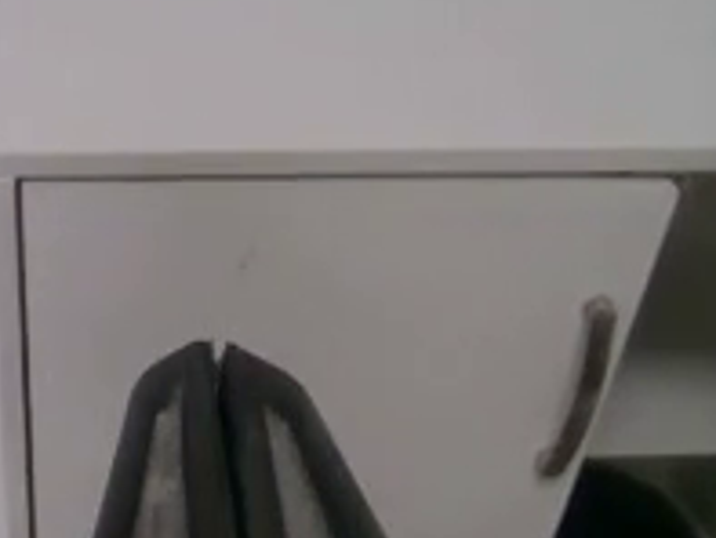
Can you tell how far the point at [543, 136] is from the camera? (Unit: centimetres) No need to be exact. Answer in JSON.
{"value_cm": 44}
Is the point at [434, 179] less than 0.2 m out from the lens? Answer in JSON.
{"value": false}
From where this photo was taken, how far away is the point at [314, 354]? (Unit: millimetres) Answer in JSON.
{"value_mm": 461}
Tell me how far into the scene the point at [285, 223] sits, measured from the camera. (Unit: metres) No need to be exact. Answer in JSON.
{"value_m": 0.43}
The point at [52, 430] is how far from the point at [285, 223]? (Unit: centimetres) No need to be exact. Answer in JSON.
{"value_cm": 12}
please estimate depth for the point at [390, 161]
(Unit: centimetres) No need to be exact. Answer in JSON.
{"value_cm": 42}
